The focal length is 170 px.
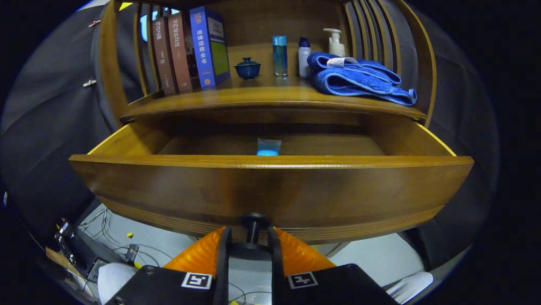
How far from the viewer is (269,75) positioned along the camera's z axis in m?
0.486

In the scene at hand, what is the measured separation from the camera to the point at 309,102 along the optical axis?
20.8 cm

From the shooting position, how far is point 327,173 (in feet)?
0.362

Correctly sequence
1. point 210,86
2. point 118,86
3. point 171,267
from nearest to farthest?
point 171,267 → point 118,86 → point 210,86

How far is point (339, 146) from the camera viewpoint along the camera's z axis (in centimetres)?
31.3

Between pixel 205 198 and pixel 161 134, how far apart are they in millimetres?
284

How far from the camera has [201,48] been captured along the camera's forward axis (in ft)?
1.073

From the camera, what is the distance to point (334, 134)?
1.150ft

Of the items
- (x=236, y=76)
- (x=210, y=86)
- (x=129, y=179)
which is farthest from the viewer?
(x=236, y=76)

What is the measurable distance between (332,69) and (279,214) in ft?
0.827

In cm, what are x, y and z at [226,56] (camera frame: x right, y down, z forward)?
(-12.8, -35.0, 45.5)

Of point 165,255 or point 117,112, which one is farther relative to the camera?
point 165,255

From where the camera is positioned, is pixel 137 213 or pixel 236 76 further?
pixel 236 76

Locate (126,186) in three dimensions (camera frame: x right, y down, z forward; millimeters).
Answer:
(-155, 42, 136)

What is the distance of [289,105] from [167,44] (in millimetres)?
368

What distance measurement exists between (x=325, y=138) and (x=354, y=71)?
163 mm

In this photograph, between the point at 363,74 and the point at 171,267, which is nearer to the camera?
the point at 171,267

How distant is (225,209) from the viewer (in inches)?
5.46

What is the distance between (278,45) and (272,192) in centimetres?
43.9

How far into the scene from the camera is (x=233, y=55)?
0.471 metres

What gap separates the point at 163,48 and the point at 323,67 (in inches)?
14.50

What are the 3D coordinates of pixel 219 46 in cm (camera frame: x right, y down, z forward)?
(-13.3, -35.4, 39.4)

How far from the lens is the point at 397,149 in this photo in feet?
0.817
